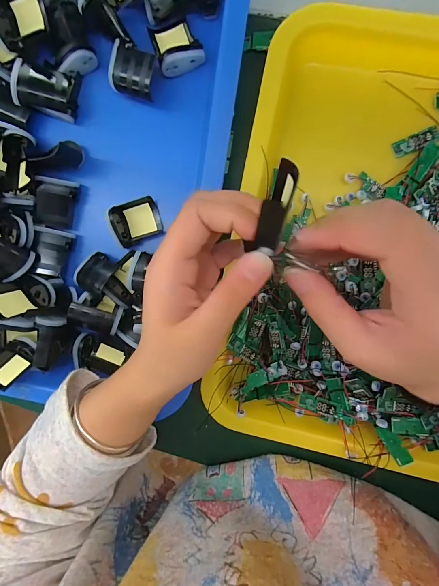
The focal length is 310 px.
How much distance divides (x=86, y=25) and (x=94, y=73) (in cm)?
3.3

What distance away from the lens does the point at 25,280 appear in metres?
0.262

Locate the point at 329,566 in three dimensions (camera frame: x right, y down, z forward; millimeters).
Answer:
(70, 174, 196)

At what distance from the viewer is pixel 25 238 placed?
0.251 metres

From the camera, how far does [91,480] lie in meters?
0.223

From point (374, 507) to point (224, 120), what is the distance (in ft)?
0.999

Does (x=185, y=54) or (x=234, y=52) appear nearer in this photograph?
(x=234, y=52)

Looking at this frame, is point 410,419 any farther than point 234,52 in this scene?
Yes

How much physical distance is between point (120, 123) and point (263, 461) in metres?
0.335

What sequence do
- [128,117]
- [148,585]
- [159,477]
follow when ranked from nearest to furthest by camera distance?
[148,585]
[128,117]
[159,477]

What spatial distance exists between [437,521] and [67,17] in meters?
0.526

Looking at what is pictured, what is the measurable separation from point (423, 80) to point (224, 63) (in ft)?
0.514

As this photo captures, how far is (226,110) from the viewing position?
0.224 meters

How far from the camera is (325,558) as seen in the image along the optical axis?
201mm

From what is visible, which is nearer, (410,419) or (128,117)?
(410,419)

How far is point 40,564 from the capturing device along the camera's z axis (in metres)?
0.214

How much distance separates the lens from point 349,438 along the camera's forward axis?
25.2cm

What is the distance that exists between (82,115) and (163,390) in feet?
0.826

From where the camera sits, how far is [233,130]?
0.262 m

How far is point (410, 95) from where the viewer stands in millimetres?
241

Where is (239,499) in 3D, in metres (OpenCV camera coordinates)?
(0.017, 0.174, 0.259)

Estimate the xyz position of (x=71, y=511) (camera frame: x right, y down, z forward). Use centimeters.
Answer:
(-11.0, 16.2, 22.6)

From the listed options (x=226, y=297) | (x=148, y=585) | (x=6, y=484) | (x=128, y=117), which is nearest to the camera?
(x=226, y=297)
